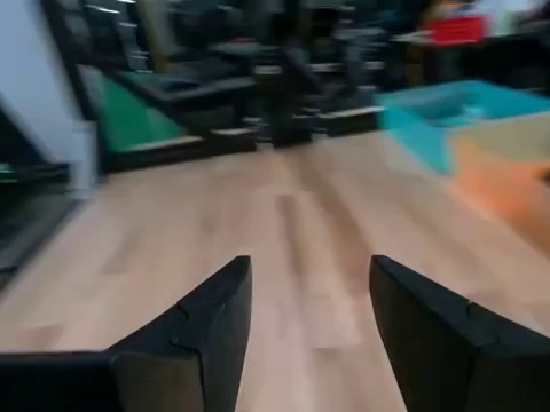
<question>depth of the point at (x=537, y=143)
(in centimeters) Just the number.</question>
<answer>48.4</answer>
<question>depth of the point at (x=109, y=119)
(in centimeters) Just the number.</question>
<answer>68.8</answer>
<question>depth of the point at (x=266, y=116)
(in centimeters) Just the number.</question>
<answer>69.6</answer>
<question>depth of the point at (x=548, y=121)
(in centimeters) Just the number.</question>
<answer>47.1</answer>
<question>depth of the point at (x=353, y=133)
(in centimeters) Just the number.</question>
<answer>71.6</answer>
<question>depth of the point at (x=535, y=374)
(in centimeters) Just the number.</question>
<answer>4.7</answer>
